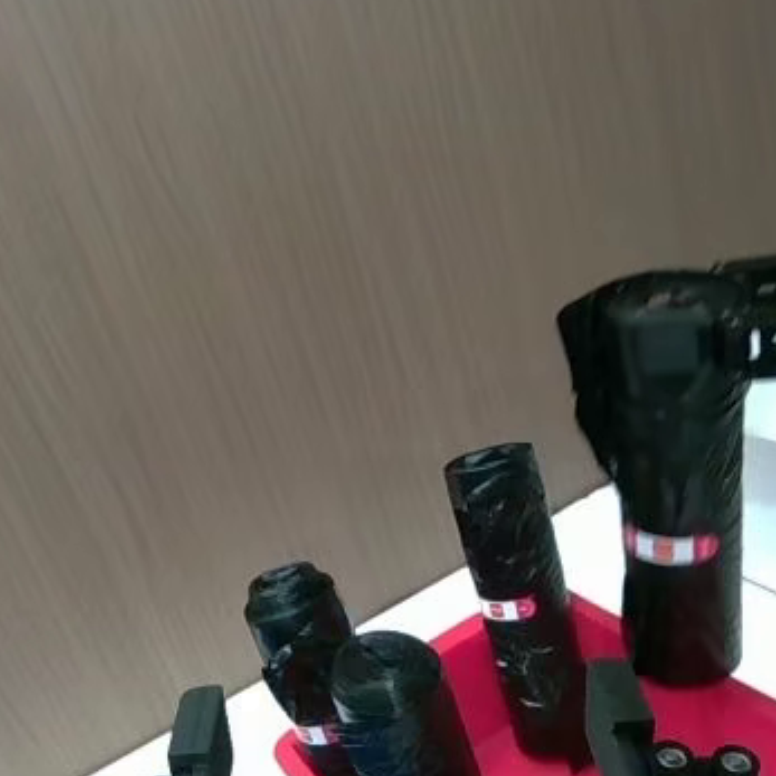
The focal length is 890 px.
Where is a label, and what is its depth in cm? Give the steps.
Location: (658, 549)
Endpoints: (625, 543), (716, 553)
Apparent size = √((716 − 625)² + (553 − 543)²) = 92 px
Physical size ≈ 3.2 cm
Distance = focal length × physical size / apparent size = 890 × 3.2 / 92 = 31.0 cm
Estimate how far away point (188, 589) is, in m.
0.574
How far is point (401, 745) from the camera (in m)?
0.294
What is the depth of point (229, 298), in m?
0.551
